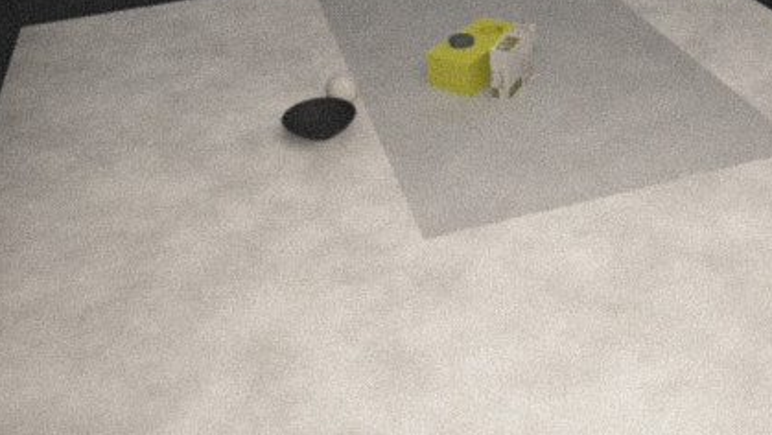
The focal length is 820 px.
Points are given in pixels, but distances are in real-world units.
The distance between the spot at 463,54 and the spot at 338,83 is 6 inches.
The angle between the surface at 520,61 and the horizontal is 90 degrees.
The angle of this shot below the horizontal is 37 degrees.
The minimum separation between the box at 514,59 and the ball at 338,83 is 6 inches.
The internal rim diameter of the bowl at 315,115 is 3 inches.
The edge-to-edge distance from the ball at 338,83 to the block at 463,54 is 4 inches.
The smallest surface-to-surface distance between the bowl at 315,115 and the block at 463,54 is 5 inches.
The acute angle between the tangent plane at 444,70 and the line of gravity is 0 degrees.
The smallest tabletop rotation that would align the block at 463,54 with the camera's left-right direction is 50 degrees.
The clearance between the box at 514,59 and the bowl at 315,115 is 6 inches.
